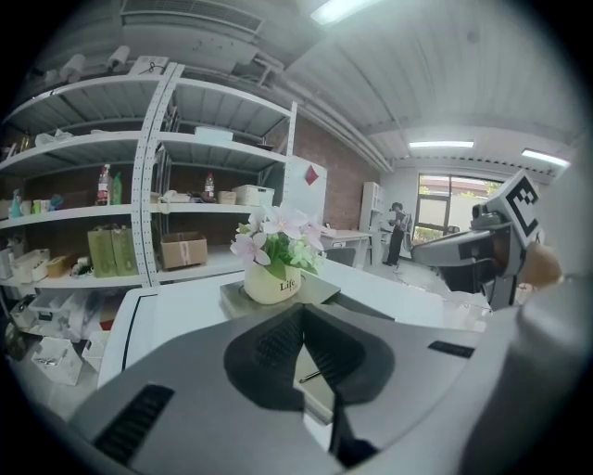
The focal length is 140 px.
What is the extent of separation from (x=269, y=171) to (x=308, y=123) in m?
1.345

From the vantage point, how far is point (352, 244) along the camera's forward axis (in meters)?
2.438

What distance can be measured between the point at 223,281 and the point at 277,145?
6.085 feet

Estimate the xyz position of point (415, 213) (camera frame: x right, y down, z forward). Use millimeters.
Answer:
(3469, -688, 3417)

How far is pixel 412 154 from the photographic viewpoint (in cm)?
289.8

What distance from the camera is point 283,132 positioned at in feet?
5.473

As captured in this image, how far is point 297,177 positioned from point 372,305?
116.5 cm

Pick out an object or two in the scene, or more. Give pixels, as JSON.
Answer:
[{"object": "shaft", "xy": [310, 376]}]

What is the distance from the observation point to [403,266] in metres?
2.982

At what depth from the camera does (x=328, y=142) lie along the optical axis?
2.218 metres

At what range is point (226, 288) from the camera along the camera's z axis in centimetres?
29.1

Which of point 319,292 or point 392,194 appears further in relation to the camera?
point 392,194

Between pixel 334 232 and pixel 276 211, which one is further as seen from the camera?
pixel 334 232

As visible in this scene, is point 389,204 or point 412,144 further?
point 389,204

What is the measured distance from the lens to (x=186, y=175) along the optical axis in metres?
1.066

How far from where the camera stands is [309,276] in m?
0.398

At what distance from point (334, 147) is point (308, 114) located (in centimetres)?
84.4

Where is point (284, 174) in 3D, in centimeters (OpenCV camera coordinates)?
(-10.8, -49.5, 105.7)
